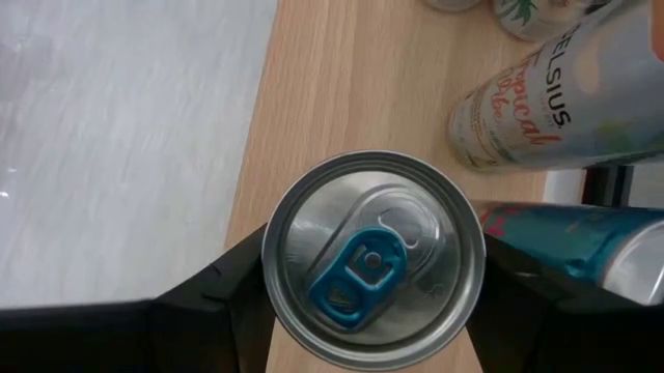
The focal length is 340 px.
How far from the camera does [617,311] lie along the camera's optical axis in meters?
0.05

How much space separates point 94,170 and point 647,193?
43.3cm

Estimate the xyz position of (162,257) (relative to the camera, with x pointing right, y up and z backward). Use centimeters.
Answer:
(-12.9, -5.4, -25.7)

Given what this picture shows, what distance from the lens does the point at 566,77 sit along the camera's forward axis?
11.5 cm

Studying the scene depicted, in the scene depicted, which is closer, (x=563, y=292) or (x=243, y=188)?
(x=563, y=292)

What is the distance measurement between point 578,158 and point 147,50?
286mm

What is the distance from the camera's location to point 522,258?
8.1 cm

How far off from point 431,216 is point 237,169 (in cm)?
20.3

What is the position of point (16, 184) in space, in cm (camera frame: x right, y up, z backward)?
(-23.7, 0.1, -25.1)

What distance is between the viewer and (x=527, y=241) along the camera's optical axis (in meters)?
0.13

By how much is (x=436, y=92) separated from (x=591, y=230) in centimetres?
13.5

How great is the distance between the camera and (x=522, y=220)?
0.14m

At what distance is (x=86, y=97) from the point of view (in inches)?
10.04

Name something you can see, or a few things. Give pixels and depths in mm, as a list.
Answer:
- blue-tabbed can (370,258): 81 mm

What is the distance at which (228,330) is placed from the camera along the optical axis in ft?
0.21

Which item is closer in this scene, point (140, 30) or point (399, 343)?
point (399, 343)

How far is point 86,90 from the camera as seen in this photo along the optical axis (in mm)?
255

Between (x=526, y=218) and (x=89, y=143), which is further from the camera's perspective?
(x=89, y=143)
